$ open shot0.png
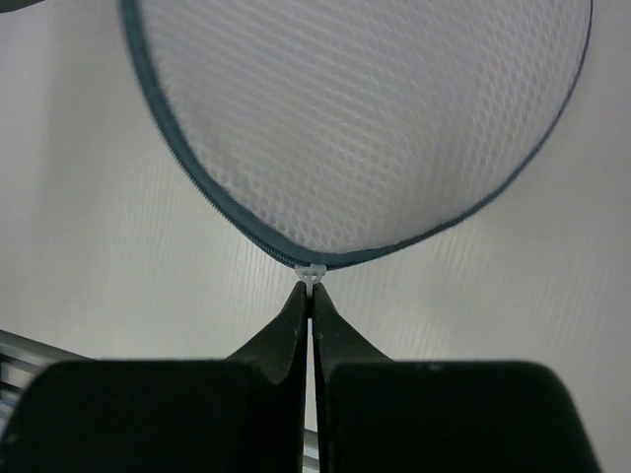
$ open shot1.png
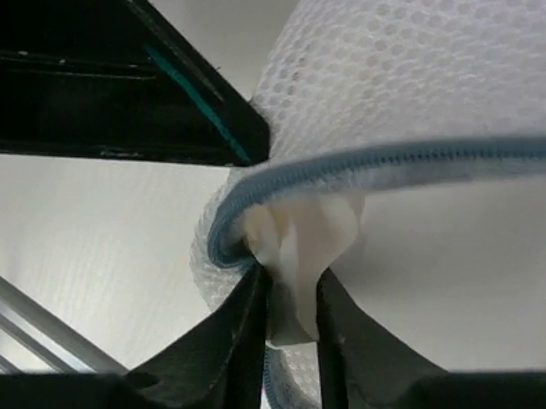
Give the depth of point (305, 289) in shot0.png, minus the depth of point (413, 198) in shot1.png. -0.080 metres.
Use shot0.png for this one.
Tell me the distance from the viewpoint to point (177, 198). Roughly 0.303 metres.
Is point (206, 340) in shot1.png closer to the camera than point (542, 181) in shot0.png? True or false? True.
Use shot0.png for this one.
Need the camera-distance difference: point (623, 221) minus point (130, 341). Roughly -0.091 metres.
